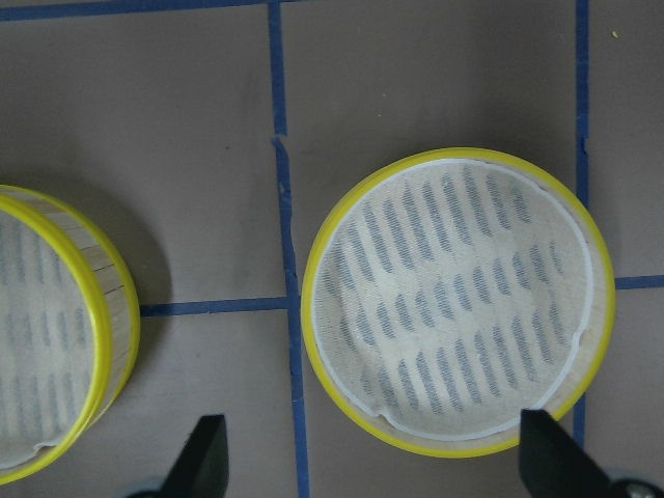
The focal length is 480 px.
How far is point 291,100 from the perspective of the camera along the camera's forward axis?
38.0 cm

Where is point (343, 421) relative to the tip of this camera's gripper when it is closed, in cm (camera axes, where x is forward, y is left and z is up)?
(25.3, 0.3, -9.0)

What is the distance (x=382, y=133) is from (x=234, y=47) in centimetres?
13.3

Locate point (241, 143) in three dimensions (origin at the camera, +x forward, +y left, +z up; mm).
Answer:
(384, 74, 84)

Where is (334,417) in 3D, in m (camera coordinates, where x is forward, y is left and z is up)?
(0.412, 0.000, -0.144)

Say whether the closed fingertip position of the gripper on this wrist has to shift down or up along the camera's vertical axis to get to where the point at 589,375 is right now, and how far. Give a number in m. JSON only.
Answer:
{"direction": "down", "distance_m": 0.033}

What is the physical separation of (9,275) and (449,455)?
0.358 m

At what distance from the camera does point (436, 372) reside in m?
0.380

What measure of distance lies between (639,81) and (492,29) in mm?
124

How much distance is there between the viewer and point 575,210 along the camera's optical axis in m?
0.330

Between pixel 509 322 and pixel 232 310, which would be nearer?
pixel 509 322

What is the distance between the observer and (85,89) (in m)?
0.378

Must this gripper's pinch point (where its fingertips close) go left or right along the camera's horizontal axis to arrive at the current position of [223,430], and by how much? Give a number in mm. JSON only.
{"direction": "left", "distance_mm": 44}

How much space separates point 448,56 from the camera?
37.6 cm

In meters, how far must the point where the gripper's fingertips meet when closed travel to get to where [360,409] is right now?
0.211

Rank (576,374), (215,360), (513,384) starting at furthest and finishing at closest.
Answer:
(215,360) > (513,384) > (576,374)

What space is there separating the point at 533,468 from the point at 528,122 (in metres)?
0.310

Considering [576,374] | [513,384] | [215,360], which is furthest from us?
[215,360]

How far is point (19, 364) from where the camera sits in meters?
0.379

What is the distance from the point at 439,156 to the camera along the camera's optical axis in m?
0.337

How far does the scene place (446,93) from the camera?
14.93 inches

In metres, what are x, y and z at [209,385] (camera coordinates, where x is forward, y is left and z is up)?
(0.408, 0.106, -0.115)

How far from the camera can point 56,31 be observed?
0.373 metres

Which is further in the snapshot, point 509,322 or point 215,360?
point 215,360

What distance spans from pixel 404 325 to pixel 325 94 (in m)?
0.191

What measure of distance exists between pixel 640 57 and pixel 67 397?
52.4cm
